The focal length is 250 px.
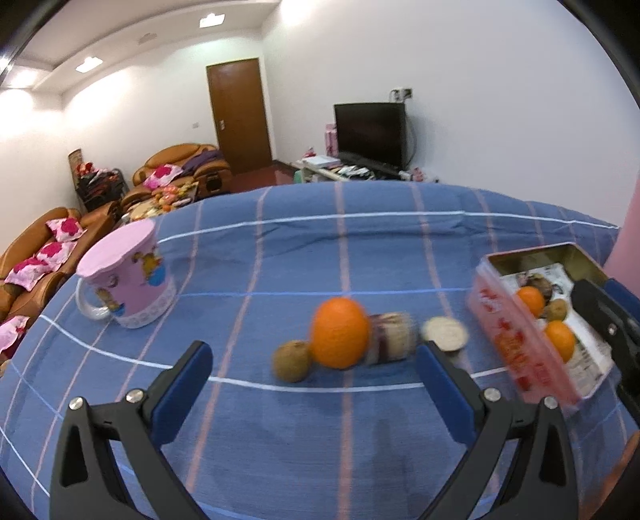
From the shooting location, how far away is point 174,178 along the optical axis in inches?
105.83

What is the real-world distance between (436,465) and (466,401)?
78mm

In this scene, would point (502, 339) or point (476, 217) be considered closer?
point (502, 339)

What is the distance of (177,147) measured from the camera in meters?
2.93

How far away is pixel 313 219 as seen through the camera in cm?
25.8

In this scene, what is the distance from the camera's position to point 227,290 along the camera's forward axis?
23.5cm

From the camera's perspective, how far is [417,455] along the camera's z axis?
10.2 cm

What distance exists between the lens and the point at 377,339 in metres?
0.14

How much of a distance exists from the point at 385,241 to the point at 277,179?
3457mm

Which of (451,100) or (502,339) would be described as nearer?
(502,339)

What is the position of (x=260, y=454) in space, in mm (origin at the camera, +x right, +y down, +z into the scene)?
(-31, 106, 113)

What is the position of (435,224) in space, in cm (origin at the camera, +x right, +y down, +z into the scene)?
(13.2, -5.3, 23.7)

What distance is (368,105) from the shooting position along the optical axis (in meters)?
1.35

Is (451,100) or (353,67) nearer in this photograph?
(451,100)

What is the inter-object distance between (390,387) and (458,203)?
21.8cm

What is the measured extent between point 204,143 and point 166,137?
0.68 metres

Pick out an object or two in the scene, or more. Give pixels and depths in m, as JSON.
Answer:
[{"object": "round pale lid", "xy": [445, 334], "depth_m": 0.140}, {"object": "pink mug", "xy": [128, 276], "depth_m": 0.175}, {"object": "pink rectangular tin", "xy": [516, 348], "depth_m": 0.124}, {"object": "small jar", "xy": [390, 338], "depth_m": 0.144}, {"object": "kiwi", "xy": [292, 360], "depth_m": 0.145}, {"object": "blue plaid cloth", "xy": [280, 248], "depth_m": 0.260}]

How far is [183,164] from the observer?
286.9 cm
